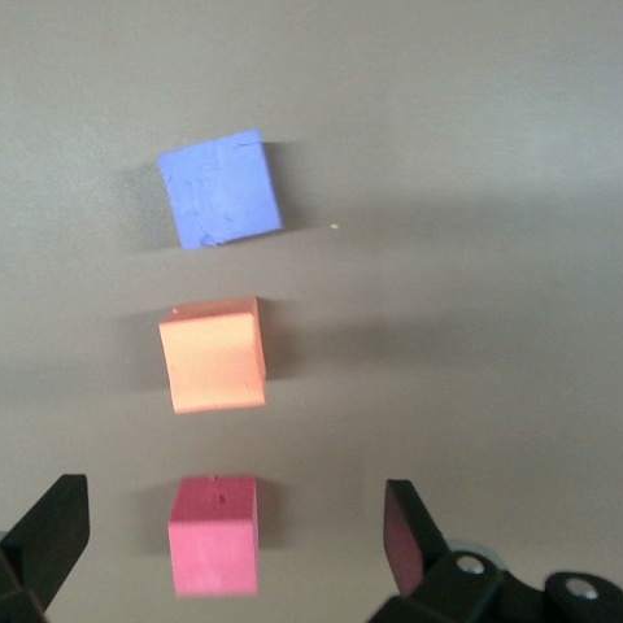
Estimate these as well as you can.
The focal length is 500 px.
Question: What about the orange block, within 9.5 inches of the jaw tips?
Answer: Yes

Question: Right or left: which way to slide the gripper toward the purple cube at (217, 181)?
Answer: Left

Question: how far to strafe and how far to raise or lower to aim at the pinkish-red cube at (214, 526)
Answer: Left: 1.1 inches; down: 3.9 inches

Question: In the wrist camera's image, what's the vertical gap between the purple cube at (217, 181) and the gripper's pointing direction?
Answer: Up: 5.1 inches

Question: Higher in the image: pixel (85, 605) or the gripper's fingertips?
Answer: The gripper's fingertips

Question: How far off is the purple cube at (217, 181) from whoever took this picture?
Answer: 11.7 inches

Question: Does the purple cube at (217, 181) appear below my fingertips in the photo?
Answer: No

